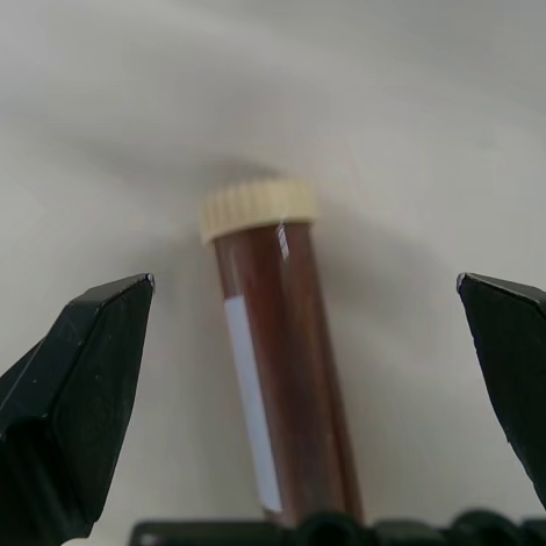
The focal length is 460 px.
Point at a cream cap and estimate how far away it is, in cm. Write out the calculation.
Location: (266, 202)
Opposite edges: (199, 218), (313, 194)
Size in the image = sqrt((313 - 199)**2 + (218 - 194)**2) = 116 px
Real size ~ 3.2 cm
Distance = focal length * real size / size in the image = 460 * 3.2 / 116 = 12.7 cm
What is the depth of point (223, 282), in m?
0.13
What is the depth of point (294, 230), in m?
0.12
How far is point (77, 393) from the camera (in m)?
0.07
